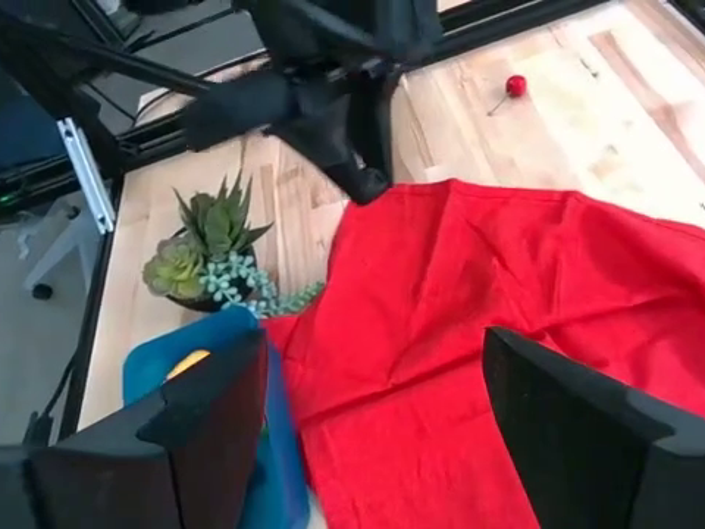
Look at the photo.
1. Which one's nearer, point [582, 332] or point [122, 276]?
point [582, 332]
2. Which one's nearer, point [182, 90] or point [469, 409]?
point [469, 409]
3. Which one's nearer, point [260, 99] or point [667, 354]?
point [260, 99]
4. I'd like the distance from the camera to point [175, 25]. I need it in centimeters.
275.2
